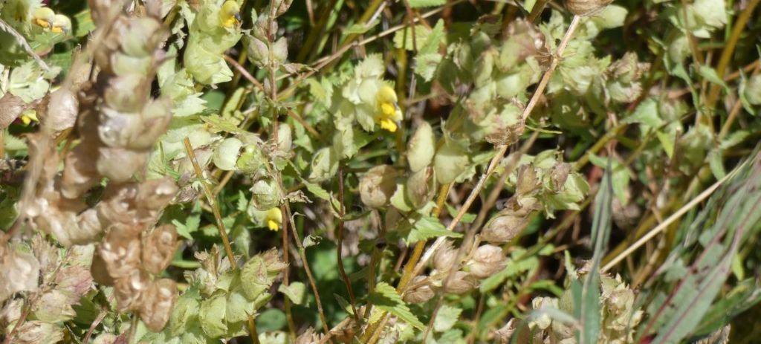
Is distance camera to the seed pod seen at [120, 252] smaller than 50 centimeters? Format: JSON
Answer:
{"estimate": true}
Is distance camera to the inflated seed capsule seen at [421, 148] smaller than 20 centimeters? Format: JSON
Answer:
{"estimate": false}
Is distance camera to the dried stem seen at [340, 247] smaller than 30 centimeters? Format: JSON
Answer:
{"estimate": false}
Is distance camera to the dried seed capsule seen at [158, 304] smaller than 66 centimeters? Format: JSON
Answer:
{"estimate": true}
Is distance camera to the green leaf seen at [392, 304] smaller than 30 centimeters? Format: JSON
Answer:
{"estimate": false}
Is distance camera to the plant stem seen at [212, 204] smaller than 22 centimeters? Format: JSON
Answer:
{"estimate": false}
